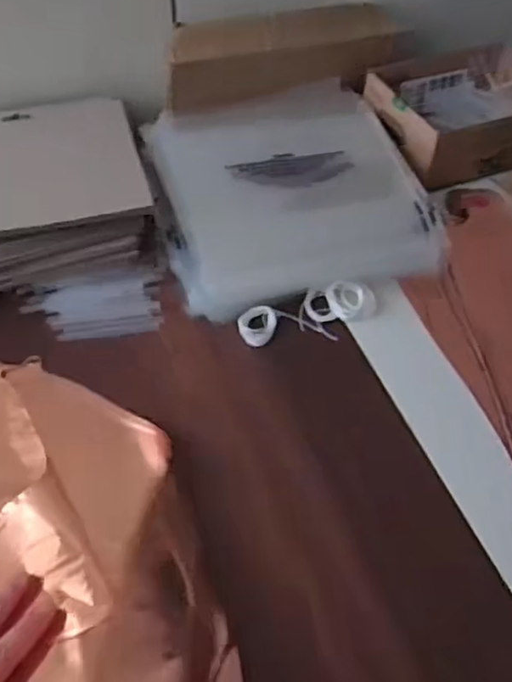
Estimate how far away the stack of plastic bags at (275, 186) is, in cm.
61.9
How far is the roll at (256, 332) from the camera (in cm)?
53.3
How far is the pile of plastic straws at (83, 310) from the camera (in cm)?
53.7
